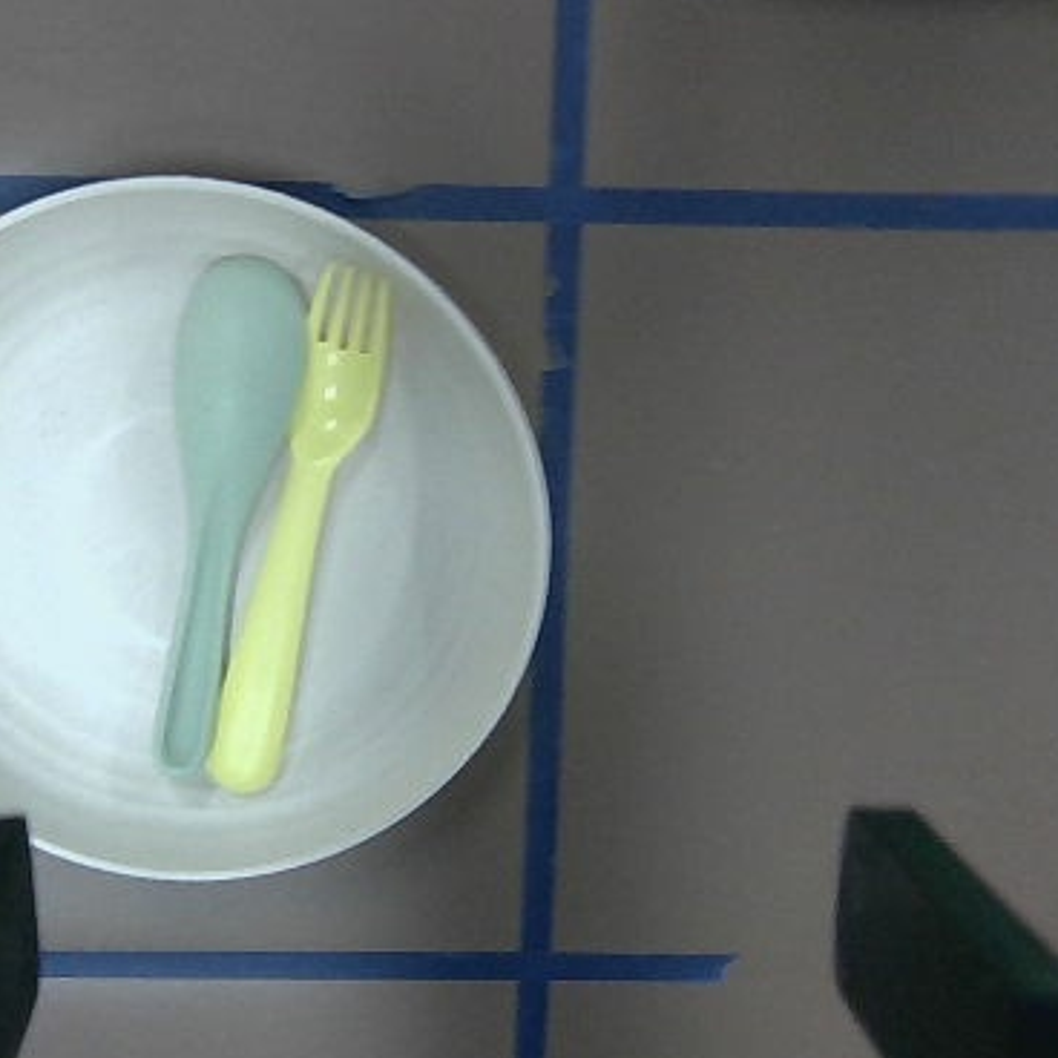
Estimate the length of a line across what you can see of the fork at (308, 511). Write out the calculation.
Physical size ≈ 15.8 cm
Endpoints: (244, 791), (364, 270)
Apparent size = √((364 − 244)² + (791 − 270)²) = 535 px
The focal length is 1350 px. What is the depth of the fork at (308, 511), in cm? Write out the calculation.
Distance = focal length × physical size / apparent size = 1350 × 15.8 / 535 = 39.9 cm
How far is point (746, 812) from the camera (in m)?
0.432
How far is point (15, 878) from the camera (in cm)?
13.7
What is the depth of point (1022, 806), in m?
0.433
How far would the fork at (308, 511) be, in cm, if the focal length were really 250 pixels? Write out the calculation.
Distance = focal length × physical size / apparent size = 250 × 15.8 / 535 = 7.4 cm
